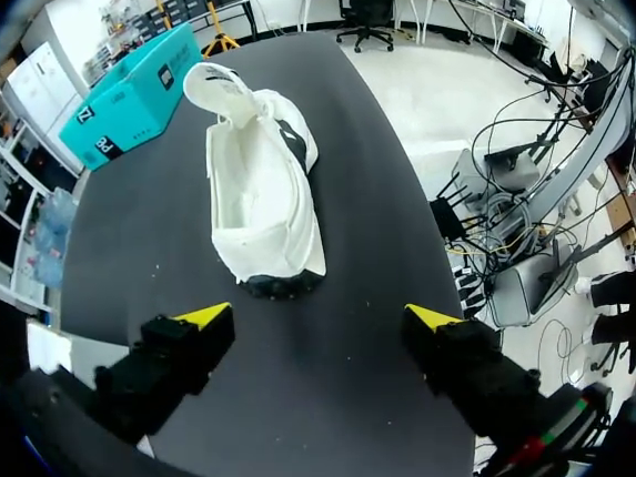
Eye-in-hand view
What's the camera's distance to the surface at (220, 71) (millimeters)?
approx. 144 mm
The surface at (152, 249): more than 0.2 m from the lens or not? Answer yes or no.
yes
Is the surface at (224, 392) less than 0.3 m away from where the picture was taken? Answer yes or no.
yes
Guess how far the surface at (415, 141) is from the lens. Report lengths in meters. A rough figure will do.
approx. 1.26 m
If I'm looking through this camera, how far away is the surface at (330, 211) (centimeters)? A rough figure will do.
approx. 26 cm
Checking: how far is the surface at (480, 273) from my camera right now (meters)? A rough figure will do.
approx. 0.78 m
